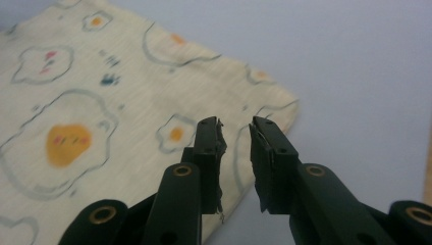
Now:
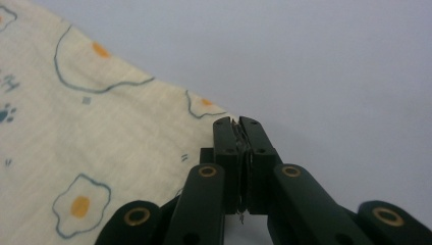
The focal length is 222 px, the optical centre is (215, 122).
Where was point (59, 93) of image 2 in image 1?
[150, 68]
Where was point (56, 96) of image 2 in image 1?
[148, 70]
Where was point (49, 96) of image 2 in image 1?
[142, 70]
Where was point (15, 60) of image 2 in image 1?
[115, 47]
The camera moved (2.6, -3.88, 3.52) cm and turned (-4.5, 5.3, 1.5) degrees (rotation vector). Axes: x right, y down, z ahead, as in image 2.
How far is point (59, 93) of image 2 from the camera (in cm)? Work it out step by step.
Match in image 1: (150, 68)
Lens distortion: small
Corrected for the turn = (150, 68) rotated by (4.5, -5.3, -1.5) degrees = (123, 49)
Disparity in x = 123 - 59 = 64 px
Pixels from centre = 123 - 215 = -92 px
Depth = (focal length * move right - pixels from centre * move ahead) / disparity = (222 * 2.6 - (-92) * 3.52) / 64 = (577.2 - (-323.84)) / 64 = 901.04 / 64 = 14.1 cm
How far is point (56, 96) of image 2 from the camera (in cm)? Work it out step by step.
Match in image 1: (148, 70)
Lens distortion: small
Corrected for the turn = (148, 70) rotated by (4.5, -5.3, -1.5) degrees = (121, 51)
Disparity in x = 121 - 56 = 65 px
Pixels from centre = 121 - 215 = -94 px
Depth = (focal length * move right - pixels from centre * move ahead) / disparity = (222 * 2.6 - (-94) * 3.52) / 65 = (577.2 - (-330.88)) / 65 = 908.08 / 65 = 14.0 cm
